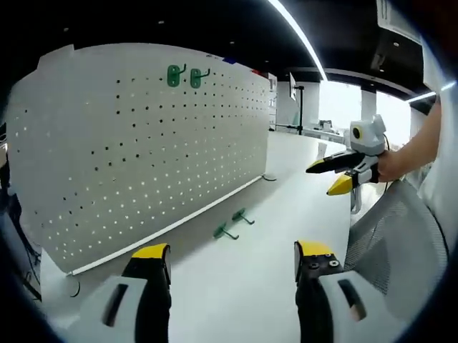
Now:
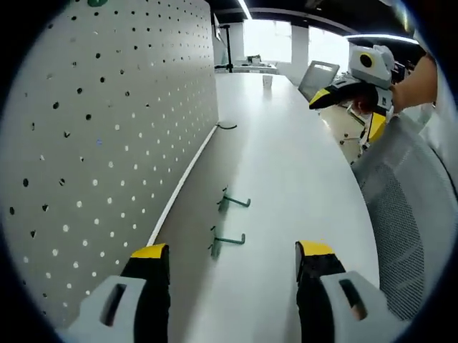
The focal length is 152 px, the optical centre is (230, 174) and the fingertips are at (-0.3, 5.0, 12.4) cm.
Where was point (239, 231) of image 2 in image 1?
[237, 233]
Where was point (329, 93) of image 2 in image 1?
[323, 162]
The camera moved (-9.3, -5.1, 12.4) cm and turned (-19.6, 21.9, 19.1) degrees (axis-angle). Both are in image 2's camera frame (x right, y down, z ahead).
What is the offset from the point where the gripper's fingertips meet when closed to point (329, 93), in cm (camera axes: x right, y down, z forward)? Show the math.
Same point in image 1: (323, 162)
Lens distortion: too large to triangulate
Depth by eye ≈ 17.3 cm
Right of the camera ≈ 15.3 cm
Down from the camera ≈ -12.5 cm
Offset = (right, down, depth) − fingertips = (15.3, -12.5, 17.3) − (-0.3, 5.0, 12.4) = (15.6, -17.5, 4.9) cm
Would the fingertips close on that exact spot? no
